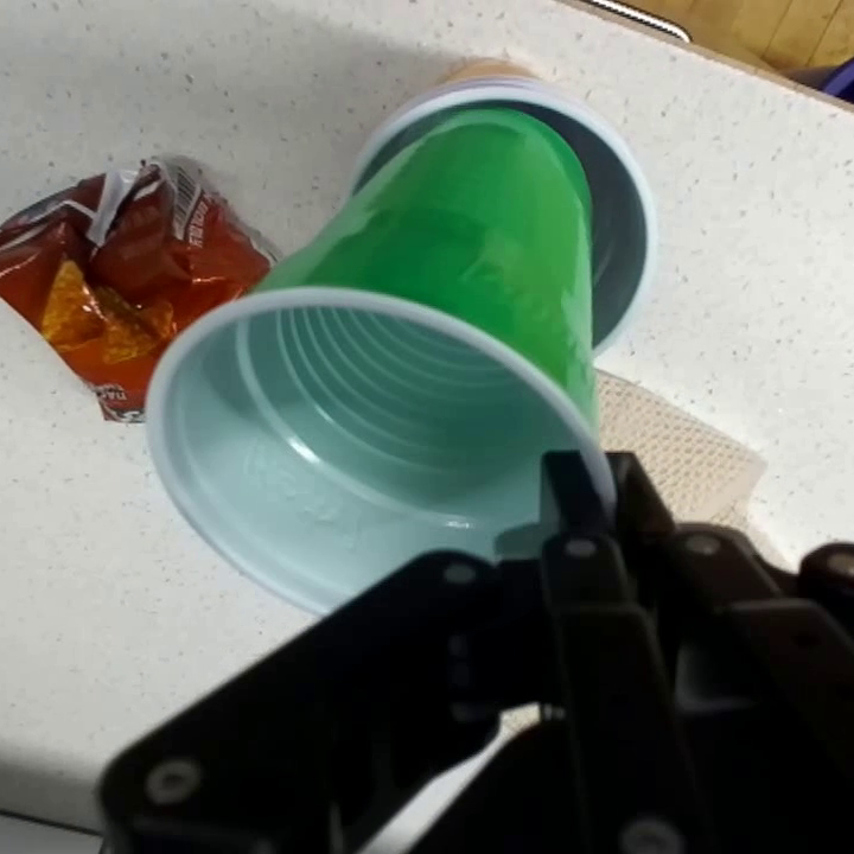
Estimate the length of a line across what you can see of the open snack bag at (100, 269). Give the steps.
Actual size: about 8.7 cm
Edge pixels: (42, 339), (187, 169)
Size in pixels = sqrt((187 - 42)^2 + (339 - 169)^2) = 223 px
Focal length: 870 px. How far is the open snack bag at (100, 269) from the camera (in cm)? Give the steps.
Distance = focal length * actual size / size in pixels = 870 * 8.7 / 223 = 33.9 cm
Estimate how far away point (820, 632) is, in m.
0.10
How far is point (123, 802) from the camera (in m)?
0.08
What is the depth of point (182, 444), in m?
0.17
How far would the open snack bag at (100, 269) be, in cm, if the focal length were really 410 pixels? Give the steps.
Distance = focal length * actual size / size in pixels = 410 * 8.7 / 223 = 16.0 cm
